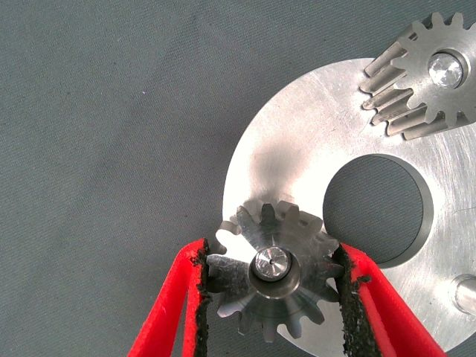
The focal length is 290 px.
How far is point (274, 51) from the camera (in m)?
0.132
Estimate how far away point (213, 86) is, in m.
0.130
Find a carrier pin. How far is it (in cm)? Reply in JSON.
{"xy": [269, 261], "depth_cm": 8.5}
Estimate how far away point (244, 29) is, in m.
0.132
